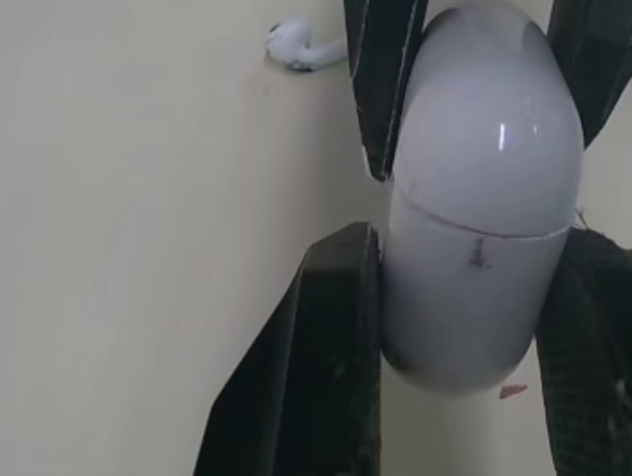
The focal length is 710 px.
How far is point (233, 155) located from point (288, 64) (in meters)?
0.039

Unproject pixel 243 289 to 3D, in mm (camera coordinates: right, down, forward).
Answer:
(-19, 14, 197)

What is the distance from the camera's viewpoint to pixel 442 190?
0.072m

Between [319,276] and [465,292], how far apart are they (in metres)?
0.016

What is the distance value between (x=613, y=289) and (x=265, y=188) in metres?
0.154

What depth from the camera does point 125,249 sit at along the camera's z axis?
0.694ft

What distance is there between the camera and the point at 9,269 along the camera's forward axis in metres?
0.216

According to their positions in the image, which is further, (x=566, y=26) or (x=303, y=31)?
(x=303, y=31)

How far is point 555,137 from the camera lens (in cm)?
7.1

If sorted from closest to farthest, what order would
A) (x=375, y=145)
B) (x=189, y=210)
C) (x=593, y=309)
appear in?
(x=593, y=309), (x=375, y=145), (x=189, y=210)

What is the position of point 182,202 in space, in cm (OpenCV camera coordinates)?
(-3.9, -1.1, 21.7)

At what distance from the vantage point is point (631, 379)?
0.205ft

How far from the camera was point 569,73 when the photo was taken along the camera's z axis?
0.286ft

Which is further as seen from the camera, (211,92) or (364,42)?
(211,92)

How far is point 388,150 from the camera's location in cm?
9.6

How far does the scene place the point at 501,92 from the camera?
0.072 m

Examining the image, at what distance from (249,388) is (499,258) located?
0.028m

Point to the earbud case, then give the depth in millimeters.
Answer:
(478, 201), 71 millimeters
